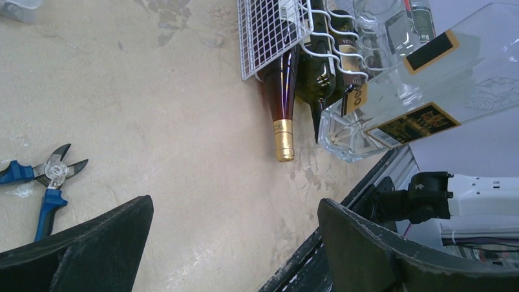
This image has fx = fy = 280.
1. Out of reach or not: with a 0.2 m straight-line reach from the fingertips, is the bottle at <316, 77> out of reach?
Yes
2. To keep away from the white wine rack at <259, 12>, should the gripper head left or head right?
Left
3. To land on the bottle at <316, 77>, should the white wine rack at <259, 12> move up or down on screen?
Down
